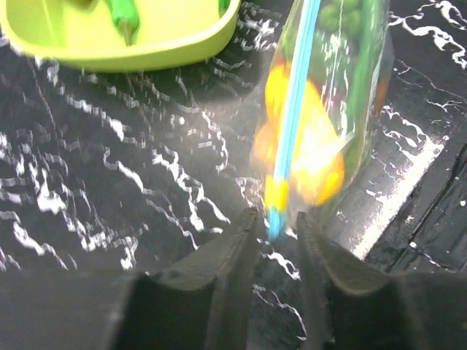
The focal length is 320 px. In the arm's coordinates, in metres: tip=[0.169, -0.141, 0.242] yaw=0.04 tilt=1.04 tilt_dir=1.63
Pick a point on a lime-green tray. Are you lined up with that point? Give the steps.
Lime-green tray: at (61, 30)
Where the gripper would land if lowered vertically: (285, 224)
Offset right in the picture ≈ -0.299 m
Offset up in the picture ≈ 0.254 m
Picture right, in the arm's axes = (cos(yaw), sin(yaw)) = (cos(0.04), sin(0.04)) = (0.999, 0.040)
Picture up, in the arm's axes = (-sin(yaw), cos(yaw)) = (-0.040, 0.999)
Move = offset right × picture right + offset up × picture up = -0.299 × (0.999, 0.040) + 0.254 × (-0.040, 0.999) = (-0.309, 0.242) m
Goal = tip + move = (0.169, -0.141) + (-0.309, 0.242) = (-0.140, 0.101) m
Length of the move = √((-0.309)² + 0.242²) = 0.392 m
Lined up (within 0.02 m)? 0.392 ≥ 0.02, so no
